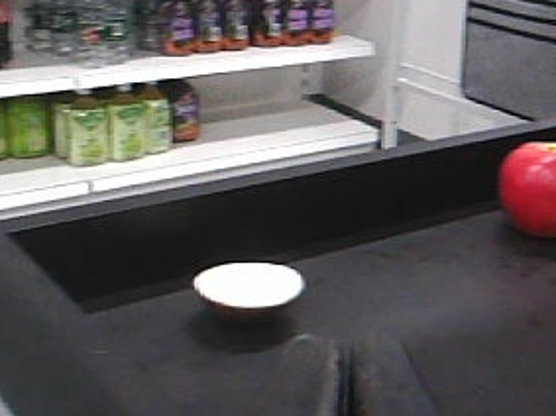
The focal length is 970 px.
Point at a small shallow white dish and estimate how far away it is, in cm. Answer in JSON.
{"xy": [246, 287], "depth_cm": 73.1}
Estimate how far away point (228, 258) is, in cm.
81.7
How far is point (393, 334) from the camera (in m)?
0.730
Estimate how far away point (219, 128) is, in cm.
289.6
